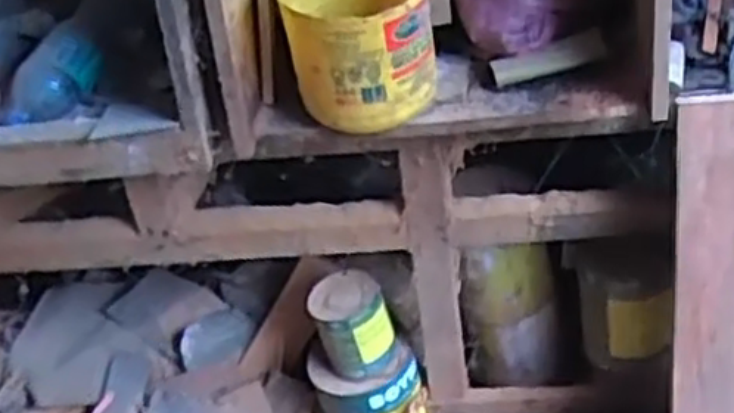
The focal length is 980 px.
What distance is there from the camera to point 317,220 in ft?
4.639

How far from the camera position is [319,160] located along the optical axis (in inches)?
52.51

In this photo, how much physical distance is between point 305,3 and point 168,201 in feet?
1.337

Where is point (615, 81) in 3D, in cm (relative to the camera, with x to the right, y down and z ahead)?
(29.8, -14.9, 113.9)

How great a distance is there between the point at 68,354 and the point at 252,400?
0.377 meters

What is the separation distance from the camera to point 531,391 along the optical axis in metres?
1.594

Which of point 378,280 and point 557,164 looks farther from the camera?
point 378,280

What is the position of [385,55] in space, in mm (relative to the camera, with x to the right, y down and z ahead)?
(22, -163, 1058)

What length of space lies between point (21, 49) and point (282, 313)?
0.560 m

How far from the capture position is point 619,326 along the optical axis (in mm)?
1483

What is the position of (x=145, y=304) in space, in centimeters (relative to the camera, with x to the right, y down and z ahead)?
(-36.3, 16.1, 177.2)

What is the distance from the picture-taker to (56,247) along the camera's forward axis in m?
1.517

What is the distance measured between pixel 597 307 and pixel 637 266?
22.8cm

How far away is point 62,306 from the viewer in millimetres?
1900

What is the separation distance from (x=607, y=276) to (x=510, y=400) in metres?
0.305

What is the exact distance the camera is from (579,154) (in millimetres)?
1274

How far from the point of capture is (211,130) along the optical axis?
46.10 inches

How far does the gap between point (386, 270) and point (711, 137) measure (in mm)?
599

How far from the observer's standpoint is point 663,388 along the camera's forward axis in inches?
63.60
